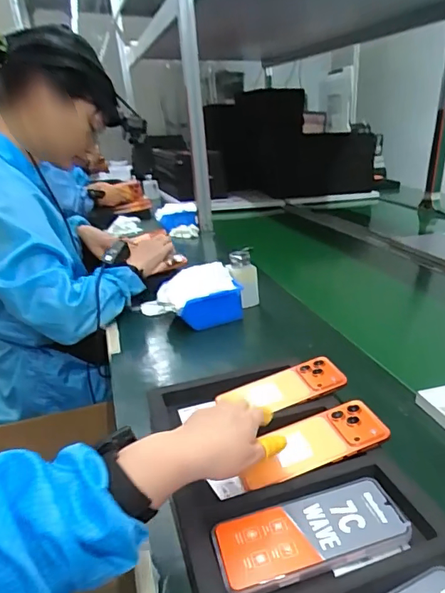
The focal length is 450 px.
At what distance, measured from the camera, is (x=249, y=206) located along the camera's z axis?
2093 millimetres

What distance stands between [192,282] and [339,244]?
3.121 feet

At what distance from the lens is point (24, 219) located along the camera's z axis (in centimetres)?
89.7

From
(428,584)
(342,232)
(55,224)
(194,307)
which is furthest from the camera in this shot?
(342,232)

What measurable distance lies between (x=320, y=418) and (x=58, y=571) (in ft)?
0.997

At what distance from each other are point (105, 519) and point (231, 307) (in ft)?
1.878

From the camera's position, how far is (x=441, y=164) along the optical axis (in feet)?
6.037

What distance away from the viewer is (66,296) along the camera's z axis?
0.850 m

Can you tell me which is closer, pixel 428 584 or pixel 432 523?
pixel 428 584

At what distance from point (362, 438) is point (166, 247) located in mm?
722

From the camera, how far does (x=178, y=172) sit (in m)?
2.132

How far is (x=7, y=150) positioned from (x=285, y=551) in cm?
89.0

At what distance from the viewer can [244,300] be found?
0.930 m

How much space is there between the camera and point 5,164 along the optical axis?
0.955m

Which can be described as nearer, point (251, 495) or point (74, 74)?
point (251, 495)

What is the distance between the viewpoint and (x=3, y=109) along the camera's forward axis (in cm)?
105.0

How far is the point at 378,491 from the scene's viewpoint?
15.35 inches

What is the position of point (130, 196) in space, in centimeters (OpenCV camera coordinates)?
(-36.2, -37.7, 208.0)

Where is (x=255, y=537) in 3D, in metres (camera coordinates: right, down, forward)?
(0.028, 0.213, 0.361)

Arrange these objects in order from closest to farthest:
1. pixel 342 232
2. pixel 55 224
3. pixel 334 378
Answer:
pixel 334 378, pixel 55 224, pixel 342 232

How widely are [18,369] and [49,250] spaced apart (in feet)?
1.123

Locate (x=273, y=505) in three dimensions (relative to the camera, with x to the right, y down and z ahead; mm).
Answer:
(48, 199, 393)
